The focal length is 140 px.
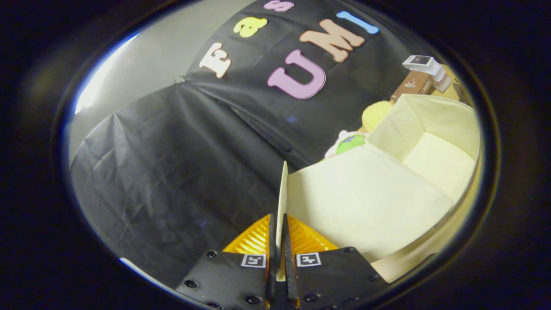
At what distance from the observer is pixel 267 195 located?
0.731 metres

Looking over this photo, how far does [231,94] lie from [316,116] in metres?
0.595

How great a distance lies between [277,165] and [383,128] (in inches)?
24.42

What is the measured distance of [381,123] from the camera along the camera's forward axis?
252 mm

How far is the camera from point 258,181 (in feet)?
2.468

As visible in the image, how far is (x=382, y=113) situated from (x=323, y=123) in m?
0.449

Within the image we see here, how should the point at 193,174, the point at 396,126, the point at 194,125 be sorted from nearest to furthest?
the point at 396,126
the point at 193,174
the point at 194,125

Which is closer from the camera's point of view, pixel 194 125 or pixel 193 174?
pixel 193 174

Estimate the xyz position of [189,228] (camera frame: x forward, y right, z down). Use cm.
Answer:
(50.8, -43.5, 37.8)

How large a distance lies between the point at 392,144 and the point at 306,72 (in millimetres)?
666

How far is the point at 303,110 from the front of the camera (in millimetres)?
792

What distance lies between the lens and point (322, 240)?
0.085 metres

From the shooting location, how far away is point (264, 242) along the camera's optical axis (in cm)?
8.5

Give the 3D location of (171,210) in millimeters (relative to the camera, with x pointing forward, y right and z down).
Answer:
(506, -533, 285)

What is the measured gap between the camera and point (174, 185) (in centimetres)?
57.6

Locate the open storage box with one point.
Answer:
(430, 129)

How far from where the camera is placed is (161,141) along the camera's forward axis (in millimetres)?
617

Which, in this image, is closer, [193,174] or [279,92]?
[193,174]
